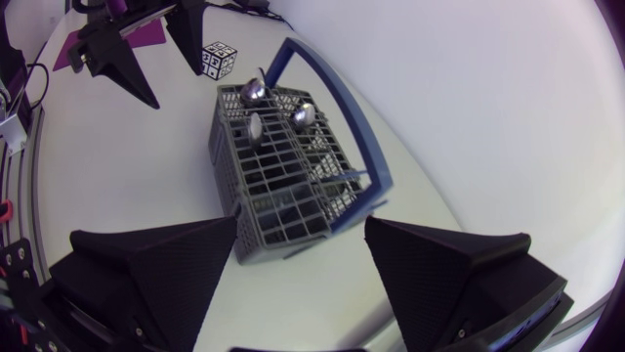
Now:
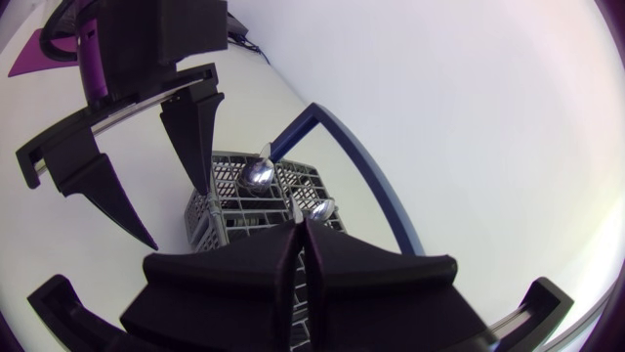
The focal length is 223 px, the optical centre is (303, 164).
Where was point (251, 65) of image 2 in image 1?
[272, 30]
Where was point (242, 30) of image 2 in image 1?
[264, 3]
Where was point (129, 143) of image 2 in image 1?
[167, 96]
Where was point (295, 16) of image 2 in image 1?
out of view
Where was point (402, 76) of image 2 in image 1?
[412, 28]
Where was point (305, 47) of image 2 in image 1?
[322, 11]
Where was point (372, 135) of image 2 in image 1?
[390, 85]
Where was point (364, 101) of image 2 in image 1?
[380, 53]
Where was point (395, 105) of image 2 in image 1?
[407, 55]
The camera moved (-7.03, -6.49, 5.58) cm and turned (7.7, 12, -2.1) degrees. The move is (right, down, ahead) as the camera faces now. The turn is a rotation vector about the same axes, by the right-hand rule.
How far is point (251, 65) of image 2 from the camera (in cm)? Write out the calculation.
Match in image 1: (272, 30)
Lens distortion: too large to triangulate
Depth ≈ 70.2 cm
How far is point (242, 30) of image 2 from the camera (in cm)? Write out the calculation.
Match in image 1: (264, 3)
Lens distortion: too large to triangulate
Depth ≈ 78.4 cm
